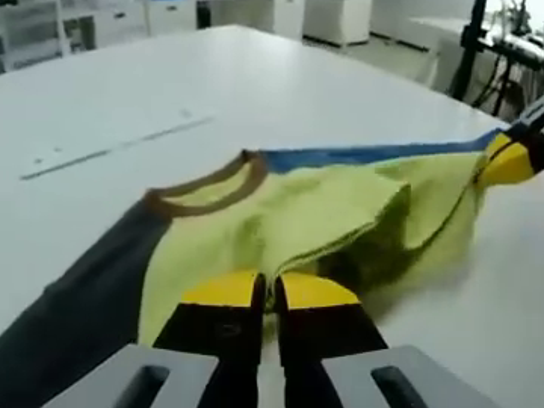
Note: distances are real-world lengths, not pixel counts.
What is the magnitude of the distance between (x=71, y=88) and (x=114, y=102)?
15.3 cm

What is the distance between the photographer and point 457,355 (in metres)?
0.194

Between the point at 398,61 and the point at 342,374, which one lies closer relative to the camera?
the point at 342,374

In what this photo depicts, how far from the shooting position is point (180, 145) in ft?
1.301

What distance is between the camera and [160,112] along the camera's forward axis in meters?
0.463

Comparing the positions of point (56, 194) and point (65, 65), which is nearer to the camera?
point (56, 194)

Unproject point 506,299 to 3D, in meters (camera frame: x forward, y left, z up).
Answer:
(0.225, -0.209, -0.100)

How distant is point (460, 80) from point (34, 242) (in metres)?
0.930

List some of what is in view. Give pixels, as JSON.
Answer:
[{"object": "garment", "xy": [269, 219]}]

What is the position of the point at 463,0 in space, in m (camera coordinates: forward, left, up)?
(3.178, -2.707, 2.625)

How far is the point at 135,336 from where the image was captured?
0.658ft

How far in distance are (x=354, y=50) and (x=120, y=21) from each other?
9.803 ft

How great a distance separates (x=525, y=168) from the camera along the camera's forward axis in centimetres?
19.8

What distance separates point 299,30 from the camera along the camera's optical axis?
2930mm

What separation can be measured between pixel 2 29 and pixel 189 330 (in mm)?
2306

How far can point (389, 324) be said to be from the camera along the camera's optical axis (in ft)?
0.725

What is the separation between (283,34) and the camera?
2802 millimetres

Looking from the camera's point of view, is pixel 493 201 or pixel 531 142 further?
pixel 493 201
